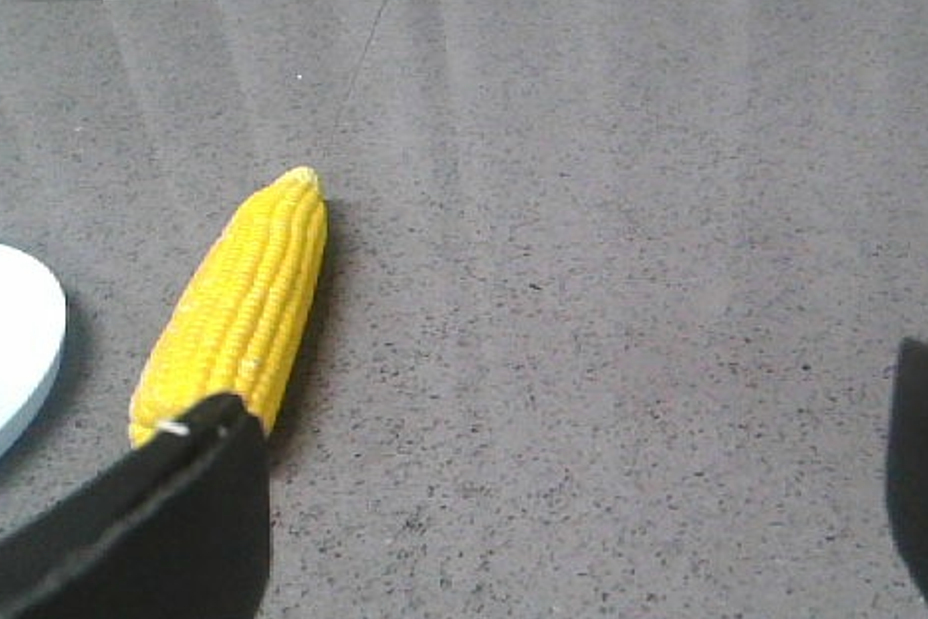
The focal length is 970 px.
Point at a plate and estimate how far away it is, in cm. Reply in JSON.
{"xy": [0, 300], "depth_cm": 43.8}
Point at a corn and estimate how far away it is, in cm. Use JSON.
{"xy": [234, 330], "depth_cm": 36.6}
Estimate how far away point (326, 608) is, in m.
0.318
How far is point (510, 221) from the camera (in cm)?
49.4
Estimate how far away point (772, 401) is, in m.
0.386
